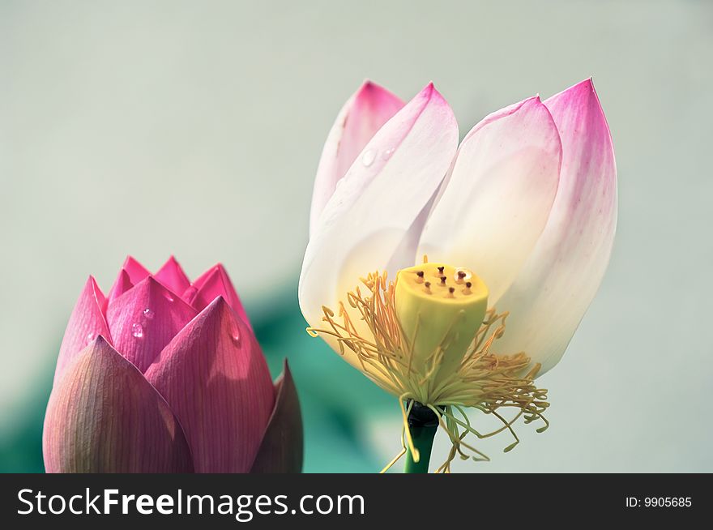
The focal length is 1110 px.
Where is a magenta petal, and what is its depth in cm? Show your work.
Position in the image: (566, 235)
Edges: (540, 373), (591, 79)
Size in pixels = √((591 - 540)² + (373 - 79)²) = 298 px
True size ≈ 9.1 cm
Distance from the camera = focal length × true size / size in pixels = 1110 × 9.1 / 298 = 33.9 cm
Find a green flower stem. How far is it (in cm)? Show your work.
Position in the image: (420, 436)
Edges: (417, 472), (422, 404)
Size in pixels = √((422 - 417)² + (472 - 404)²) = 68 px
True size ≈ 2.2 cm
Distance from the camera = focal length × true size / size in pixels = 1110 × 2.2 / 68 = 35.9 cm
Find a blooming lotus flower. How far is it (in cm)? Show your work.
Position in the image: (477, 248)
Edges: (403, 452), (526, 99)
Size in pixels = √((526 - 403)² + (452 - 99)²) = 374 px
True size ≈ 11.6 cm
Distance from the camera = focal length × true size / size in pixels = 1110 × 11.6 / 374 = 34.4 cm
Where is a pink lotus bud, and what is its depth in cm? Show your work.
Position in the image: (167, 383)
Edges: (57, 359), (298, 412)
Size in pixels = √((298 - 57)² + (412 - 359)²) = 247 px
True size ≈ 7.8 cm
Distance from the camera = focal length × true size / size in pixels = 1110 × 7.8 / 247 = 35.1 cm
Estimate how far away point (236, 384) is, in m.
0.357
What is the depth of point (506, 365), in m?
0.354
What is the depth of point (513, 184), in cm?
34.3
